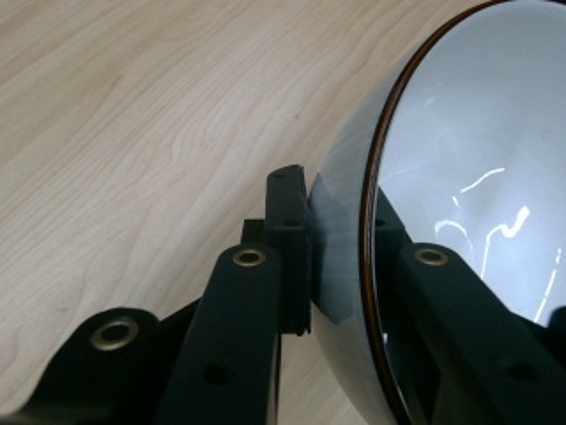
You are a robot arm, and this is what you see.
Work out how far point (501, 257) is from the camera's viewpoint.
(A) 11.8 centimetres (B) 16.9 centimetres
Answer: B
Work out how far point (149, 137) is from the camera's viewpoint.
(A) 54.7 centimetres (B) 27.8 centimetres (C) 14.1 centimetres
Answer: B
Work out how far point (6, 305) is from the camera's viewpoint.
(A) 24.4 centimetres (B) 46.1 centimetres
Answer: A
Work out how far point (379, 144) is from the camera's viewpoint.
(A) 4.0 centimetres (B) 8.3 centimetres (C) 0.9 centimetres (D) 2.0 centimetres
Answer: B
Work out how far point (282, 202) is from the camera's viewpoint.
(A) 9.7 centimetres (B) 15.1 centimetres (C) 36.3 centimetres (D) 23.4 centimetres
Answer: A
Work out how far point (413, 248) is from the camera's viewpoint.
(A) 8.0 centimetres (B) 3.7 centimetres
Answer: A
